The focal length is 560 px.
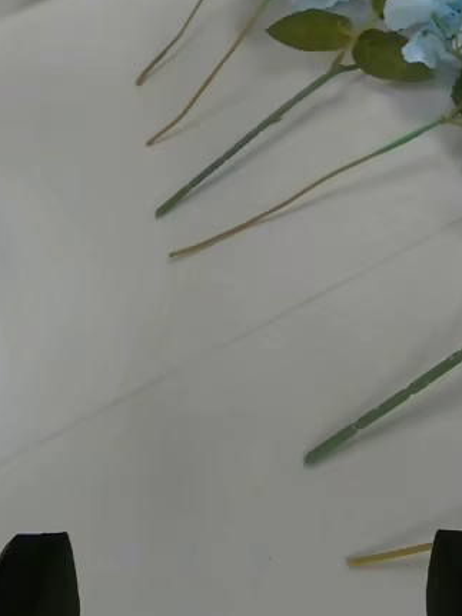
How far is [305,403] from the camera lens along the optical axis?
31.3 centimetres

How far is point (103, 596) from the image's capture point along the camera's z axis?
301 millimetres

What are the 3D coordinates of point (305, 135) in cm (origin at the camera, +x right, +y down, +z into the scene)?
(5.4, -12.6, 40.1)

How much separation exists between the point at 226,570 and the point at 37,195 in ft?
1.07

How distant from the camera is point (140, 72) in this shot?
0.50 meters

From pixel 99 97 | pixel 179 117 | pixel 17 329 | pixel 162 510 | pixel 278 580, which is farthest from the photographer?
pixel 99 97

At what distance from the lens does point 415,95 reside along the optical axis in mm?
387

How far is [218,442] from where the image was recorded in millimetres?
319

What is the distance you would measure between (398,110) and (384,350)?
18.1cm

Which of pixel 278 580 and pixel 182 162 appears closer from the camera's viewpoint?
pixel 278 580

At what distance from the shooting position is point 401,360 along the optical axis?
0.31 m

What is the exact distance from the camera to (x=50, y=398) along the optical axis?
367mm

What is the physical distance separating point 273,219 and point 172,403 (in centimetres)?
13.8

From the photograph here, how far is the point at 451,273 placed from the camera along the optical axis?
0.32 metres

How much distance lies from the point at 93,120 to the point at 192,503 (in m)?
0.34

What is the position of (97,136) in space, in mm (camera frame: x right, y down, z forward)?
(-114, -147, 474)

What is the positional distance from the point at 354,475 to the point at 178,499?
0.10 m

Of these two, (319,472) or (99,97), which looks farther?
(99,97)

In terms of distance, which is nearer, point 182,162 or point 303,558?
point 303,558

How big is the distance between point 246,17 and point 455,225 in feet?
0.95

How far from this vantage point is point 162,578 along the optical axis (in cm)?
29.6

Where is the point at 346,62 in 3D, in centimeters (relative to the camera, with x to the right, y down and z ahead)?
(8.9, -19.0, 41.9)

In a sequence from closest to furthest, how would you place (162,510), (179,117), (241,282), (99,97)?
(162,510), (241,282), (179,117), (99,97)
